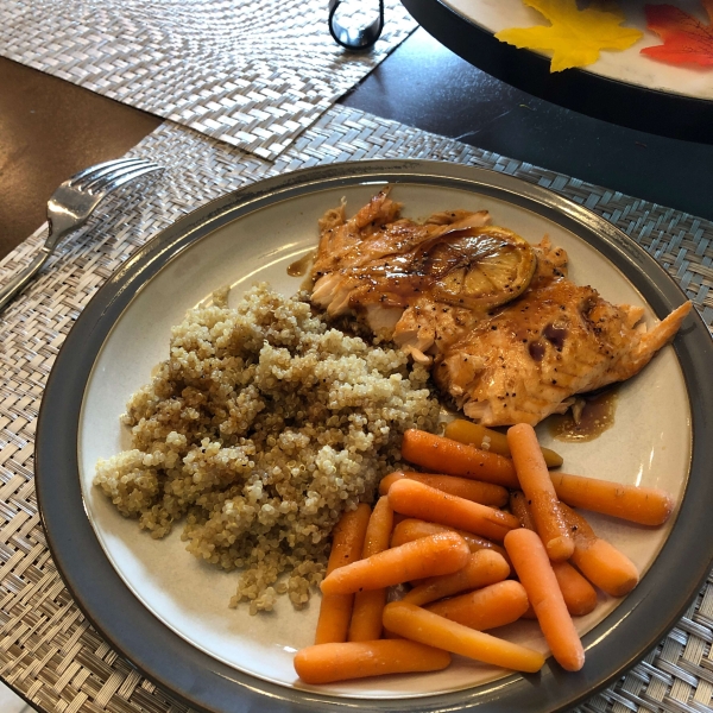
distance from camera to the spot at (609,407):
0.375 m
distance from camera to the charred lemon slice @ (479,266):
0.395 m
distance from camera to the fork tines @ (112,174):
0.478 m
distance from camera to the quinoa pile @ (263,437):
0.366 m
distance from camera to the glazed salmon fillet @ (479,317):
0.385 m
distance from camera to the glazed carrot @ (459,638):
0.310 m
